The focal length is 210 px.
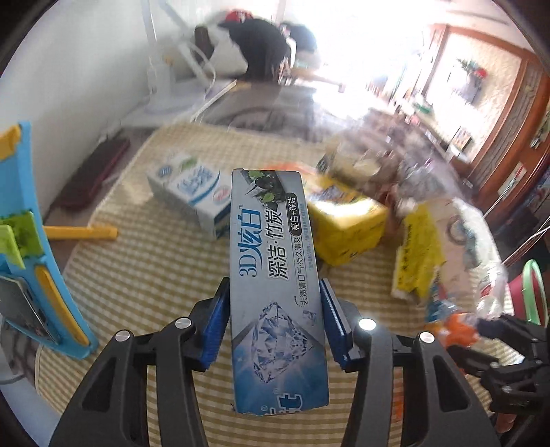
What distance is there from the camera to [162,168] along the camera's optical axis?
0.20 m

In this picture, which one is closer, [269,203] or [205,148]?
[269,203]

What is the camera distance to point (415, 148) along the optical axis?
1.440 feet

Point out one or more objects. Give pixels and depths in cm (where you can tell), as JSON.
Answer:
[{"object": "long grey-blue toothpaste box", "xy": [275, 285], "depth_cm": 11.1}, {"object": "green-rimmed red bin", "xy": [532, 292]}, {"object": "checked tablecloth", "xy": [148, 275], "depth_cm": 16.8}, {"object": "yellow box", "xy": [347, 224], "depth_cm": 15.5}, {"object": "milk carton", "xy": [191, 192], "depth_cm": 18.4}]

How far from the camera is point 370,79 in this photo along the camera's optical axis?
3460mm

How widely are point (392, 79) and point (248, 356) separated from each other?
5.23 meters

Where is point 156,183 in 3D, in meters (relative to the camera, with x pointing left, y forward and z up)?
(0.121, 0.188, 0.049)

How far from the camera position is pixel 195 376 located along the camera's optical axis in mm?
128

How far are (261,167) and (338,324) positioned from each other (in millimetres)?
232

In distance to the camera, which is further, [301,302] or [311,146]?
[311,146]

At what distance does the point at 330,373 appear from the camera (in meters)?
0.14

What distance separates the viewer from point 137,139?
0.29 metres

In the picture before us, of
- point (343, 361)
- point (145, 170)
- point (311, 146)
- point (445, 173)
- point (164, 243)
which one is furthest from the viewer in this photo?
point (445, 173)

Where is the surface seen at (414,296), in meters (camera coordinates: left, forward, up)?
(-0.156, 0.191, -0.072)

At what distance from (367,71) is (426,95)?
5.384ft

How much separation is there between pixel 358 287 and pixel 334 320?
121 mm

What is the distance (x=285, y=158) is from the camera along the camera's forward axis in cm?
29.5

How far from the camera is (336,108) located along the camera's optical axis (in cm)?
47.5
